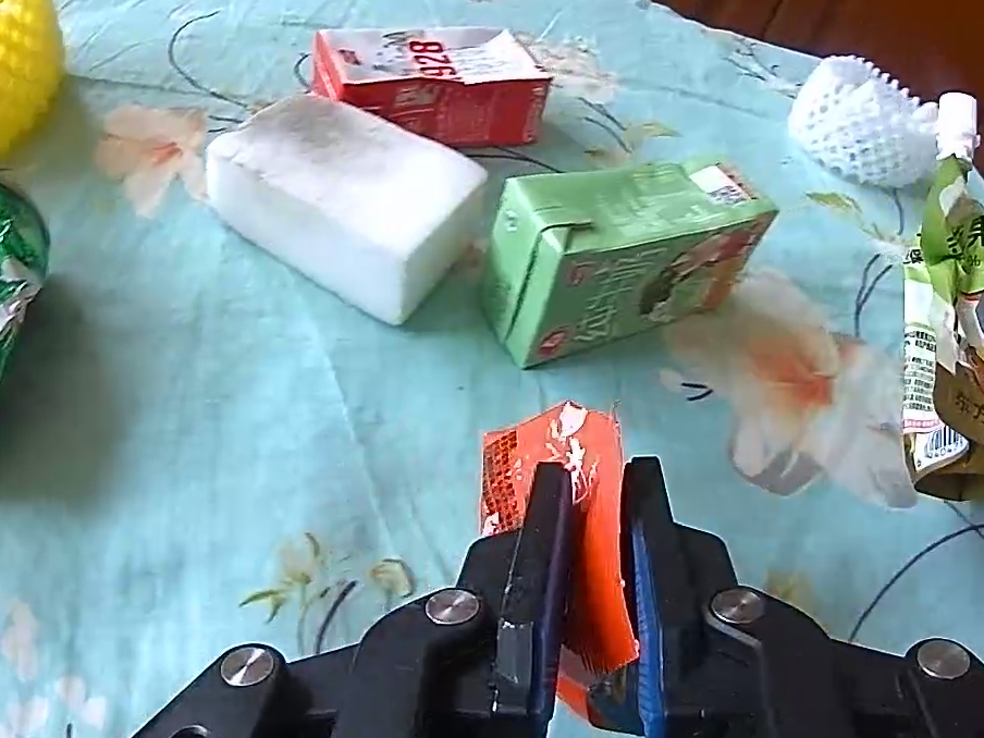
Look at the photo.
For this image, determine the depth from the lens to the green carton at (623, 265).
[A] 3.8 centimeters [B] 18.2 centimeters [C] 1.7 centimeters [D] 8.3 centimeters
B
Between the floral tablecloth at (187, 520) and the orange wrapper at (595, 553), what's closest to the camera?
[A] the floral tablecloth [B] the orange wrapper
B
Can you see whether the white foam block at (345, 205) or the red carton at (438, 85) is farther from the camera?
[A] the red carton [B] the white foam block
A
